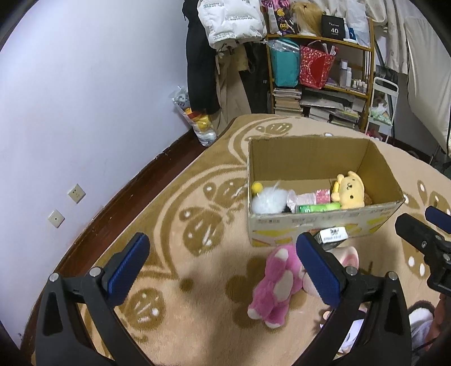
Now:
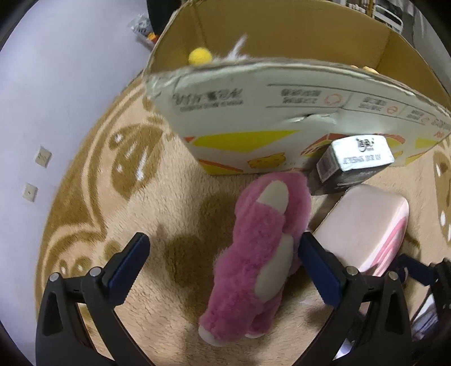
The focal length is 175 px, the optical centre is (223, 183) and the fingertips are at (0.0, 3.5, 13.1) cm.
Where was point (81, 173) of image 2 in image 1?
[152, 231]
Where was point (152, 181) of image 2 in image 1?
[218, 246]
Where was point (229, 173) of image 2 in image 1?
[263, 245]
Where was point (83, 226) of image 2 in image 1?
[152, 268]
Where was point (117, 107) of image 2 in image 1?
[181, 189]
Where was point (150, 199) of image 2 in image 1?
[216, 256]
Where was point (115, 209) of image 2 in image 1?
[186, 260]
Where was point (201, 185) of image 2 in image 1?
[248, 251]
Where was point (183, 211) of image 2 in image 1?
[238, 263]
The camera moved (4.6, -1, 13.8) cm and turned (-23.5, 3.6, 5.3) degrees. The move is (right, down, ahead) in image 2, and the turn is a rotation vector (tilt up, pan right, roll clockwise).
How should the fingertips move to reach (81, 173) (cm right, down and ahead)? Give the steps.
Match in image 1: (152, 231)
Lens distortion: too large to triangulate
Depth ≈ 19.5 cm
Right of the camera ≈ -21.1 cm
Down from the camera ≈ -1.6 cm
From the fingertips = (right, down, depth) − fingertips = (-21.1, -1.6, 19.5) − (0.0, 3.5, 13.1) = (-21.1, -5.1, 6.4) cm
Between the fingers? no
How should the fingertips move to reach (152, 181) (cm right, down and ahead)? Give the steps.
Match in image 1: (218, 246)
Lens distortion: small
Corrected for the turn = (218, 246) rotated by (23.5, -3.6, -5.3) degrees = (210, 173)
Shift in x = 210 − 152 = 58 px
Pixels from centre = 210 − 223 = -13 px
Depth = (focal length × move right − pixels from centre × move ahead) / shift = (175 × 4.6 − (-13) × 13.8) / 58 = (805 − (-179.4)) / 58 = 984.4 / 58 = 17.0 cm
Right of the camera ≈ -7.3 cm
Down from the camera ≈ -0.3 cm
From the fingertips = (right, down, depth) − fingertips = (-7.3, -0.3, 17.0) − (0.0, 3.5, 13.1) = (-7.3, -3.8, 3.9) cm
Between the fingers? no
